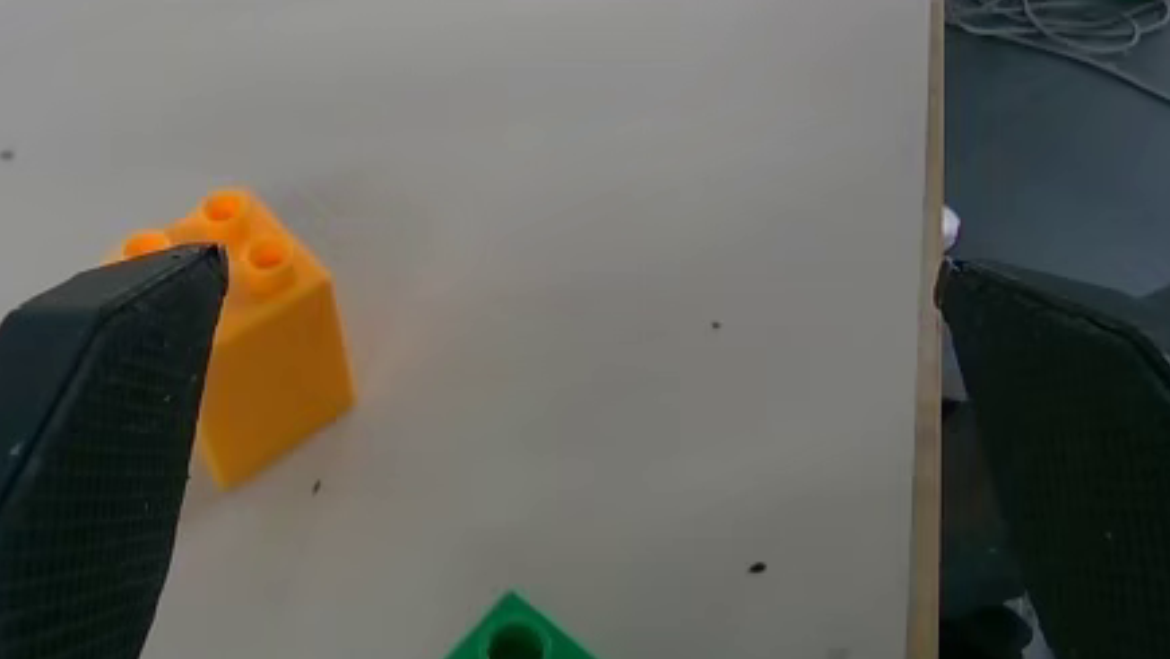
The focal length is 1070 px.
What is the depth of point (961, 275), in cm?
10.2
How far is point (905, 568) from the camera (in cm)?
17.3
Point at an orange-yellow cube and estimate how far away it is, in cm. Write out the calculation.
Pixel: (278, 380)
Opposite edges: (199, 205), (298, 443)
Size in pixels = √((298 - 199)² + (443 - 205)²) = 258 px
Actual size ≈ 4.8 cm
Depth = focal length · actual size / size in pixels = 1070 · 4.8 / 258 = 19.9 cm
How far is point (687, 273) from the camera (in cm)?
22.4
